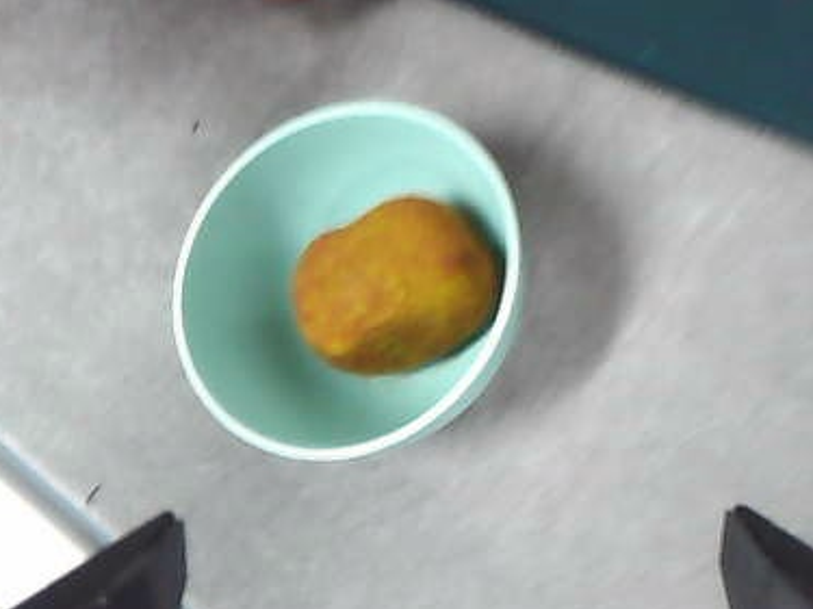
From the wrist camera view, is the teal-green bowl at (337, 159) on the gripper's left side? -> Yes
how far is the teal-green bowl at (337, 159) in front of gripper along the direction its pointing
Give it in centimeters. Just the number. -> 23.2
